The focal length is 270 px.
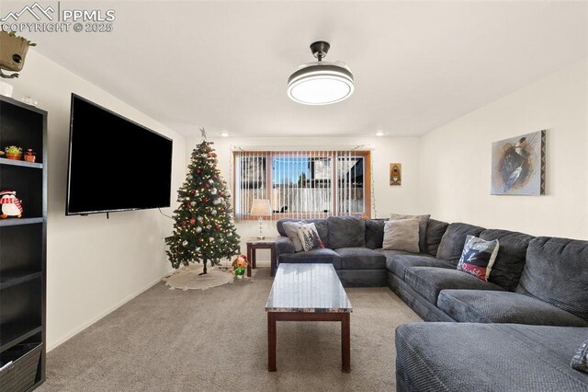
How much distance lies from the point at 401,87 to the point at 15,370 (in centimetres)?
377

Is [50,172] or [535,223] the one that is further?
[535,223]

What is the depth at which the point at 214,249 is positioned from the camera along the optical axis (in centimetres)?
403

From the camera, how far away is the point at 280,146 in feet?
16.9

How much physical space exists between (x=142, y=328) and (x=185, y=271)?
2003mm

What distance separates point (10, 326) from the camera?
1780 millimetres

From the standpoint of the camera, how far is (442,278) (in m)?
2.56

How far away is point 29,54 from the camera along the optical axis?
6.84 ft

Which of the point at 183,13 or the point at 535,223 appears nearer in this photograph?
the point at 183,13

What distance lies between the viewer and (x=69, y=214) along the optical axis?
2115 millimetres

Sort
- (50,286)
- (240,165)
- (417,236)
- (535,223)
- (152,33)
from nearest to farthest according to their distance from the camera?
(152,33)
(50,286)
(535,223)
(417,236)
(240,165)

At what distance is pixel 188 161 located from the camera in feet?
17.1

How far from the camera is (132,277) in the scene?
3418 mm

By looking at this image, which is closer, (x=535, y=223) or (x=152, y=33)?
(x=152, y=33)

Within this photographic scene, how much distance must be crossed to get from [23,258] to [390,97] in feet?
11.7

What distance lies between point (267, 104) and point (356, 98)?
107 centimetres

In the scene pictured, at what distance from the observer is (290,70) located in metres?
2.43

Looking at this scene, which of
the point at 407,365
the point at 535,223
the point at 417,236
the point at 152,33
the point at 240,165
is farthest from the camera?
the point at 240,165

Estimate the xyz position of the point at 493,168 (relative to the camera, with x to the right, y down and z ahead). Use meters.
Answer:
(2.39, -0.32, 3.23)

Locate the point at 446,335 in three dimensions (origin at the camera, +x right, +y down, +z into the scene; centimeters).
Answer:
(87, 79, 153)

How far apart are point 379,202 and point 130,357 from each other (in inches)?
173

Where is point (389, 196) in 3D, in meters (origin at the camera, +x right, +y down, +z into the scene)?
(1.83, 0.01, 5.19)

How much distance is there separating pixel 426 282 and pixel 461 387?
1.60 meters
